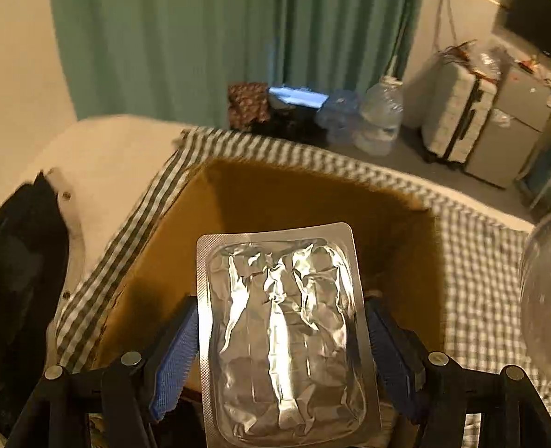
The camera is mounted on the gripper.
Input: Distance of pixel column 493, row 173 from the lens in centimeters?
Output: 142.1
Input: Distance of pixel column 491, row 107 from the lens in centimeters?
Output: 115.8
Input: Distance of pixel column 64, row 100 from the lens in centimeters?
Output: 48.3
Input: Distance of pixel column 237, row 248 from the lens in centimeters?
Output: 11.2
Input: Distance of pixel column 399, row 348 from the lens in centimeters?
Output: 7.3
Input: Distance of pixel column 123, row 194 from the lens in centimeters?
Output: 41.7
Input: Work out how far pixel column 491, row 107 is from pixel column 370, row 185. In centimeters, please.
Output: 157.2
